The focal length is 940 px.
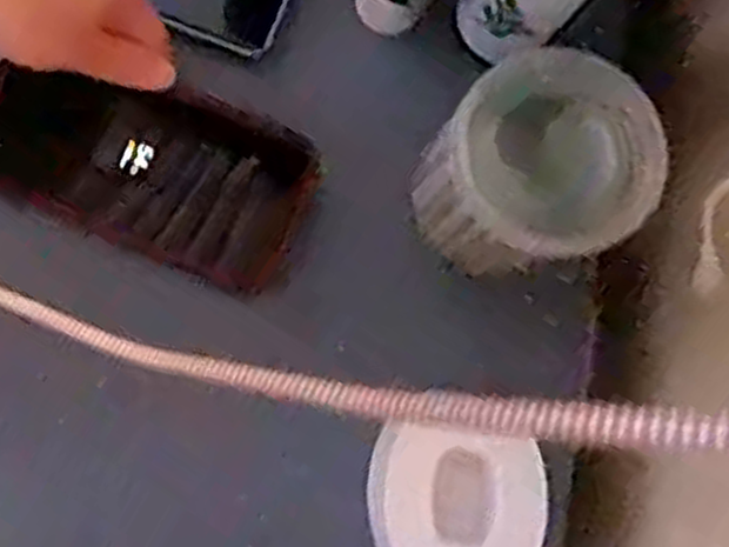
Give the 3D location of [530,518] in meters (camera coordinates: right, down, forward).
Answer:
(0.072, 0.108, 0.451)

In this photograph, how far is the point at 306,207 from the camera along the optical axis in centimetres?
45.8

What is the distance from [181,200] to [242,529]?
16.6 centimetres

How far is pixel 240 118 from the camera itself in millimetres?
458

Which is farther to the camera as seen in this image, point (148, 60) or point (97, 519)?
point (97, 519)

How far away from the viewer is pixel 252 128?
1.499ft

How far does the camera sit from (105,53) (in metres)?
0.408

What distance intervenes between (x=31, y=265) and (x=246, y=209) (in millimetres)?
113

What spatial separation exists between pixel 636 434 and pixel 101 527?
15.38 inches

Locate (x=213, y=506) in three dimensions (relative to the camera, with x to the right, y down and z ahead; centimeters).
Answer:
(-7.7, 11.6, 47.9)

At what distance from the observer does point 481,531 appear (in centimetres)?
45.4

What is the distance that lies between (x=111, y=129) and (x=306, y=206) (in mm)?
104

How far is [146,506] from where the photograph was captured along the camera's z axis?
18.70 inches

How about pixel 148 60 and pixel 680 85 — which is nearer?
pixel 148 60

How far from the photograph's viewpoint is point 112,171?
17.90 inches

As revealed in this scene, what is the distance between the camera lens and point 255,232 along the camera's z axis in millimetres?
461

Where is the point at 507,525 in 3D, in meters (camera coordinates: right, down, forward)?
(0.062, 0.112, 0.452)

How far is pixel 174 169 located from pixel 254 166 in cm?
4.0

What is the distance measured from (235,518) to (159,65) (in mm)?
227

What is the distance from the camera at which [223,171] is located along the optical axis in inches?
17.94
